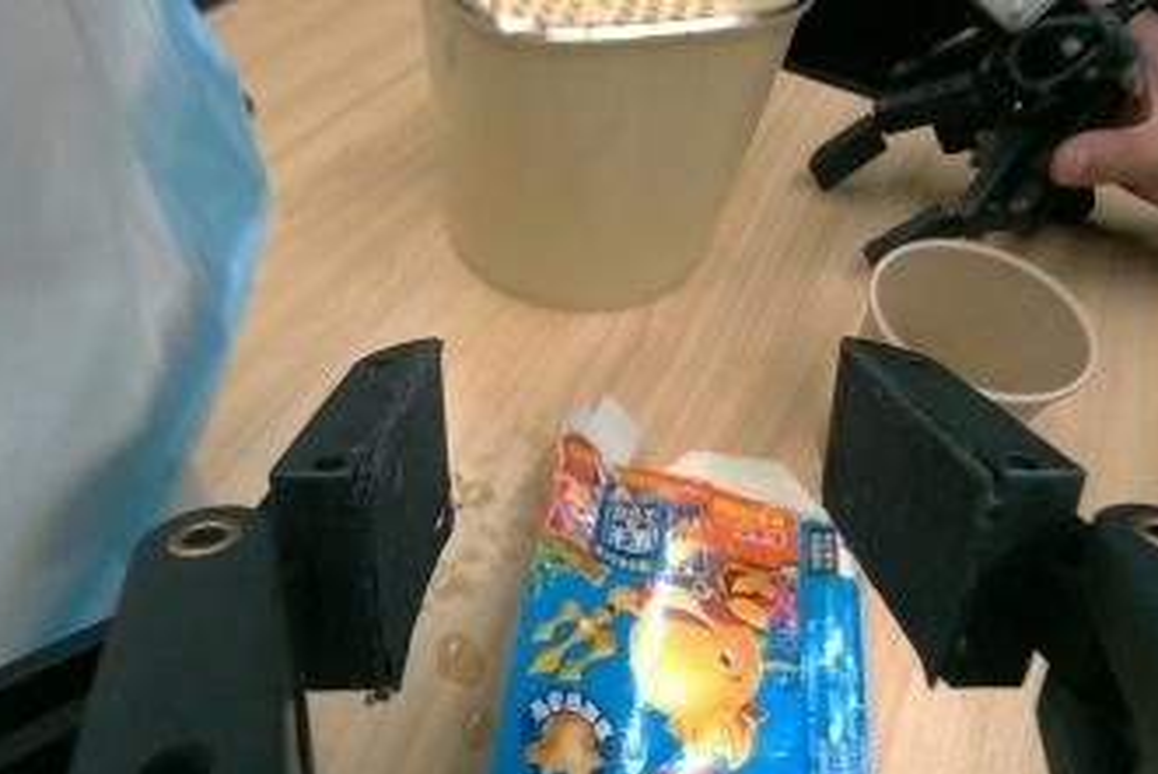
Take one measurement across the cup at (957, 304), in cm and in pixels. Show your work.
True size ≈ 7.3 cm
Edge pixels: (879, 262), (1085, 373)
Apparent size = √((1085 − 879)² + (373 − 262)²) = 234 px
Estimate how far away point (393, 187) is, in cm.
39.2
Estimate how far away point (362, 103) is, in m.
0.437
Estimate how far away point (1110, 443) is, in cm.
32.7
